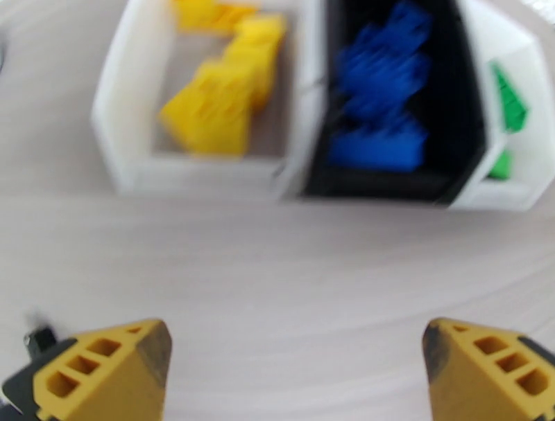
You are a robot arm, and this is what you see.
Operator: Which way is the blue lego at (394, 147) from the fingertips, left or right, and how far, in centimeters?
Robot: Right by 6.4 cm.
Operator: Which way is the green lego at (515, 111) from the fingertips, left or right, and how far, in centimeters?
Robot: Right by 20.5 cm.
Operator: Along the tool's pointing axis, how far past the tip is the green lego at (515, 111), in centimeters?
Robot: 14.7 cm.
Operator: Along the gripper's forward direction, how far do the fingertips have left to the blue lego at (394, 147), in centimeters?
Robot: 11.1 cm.
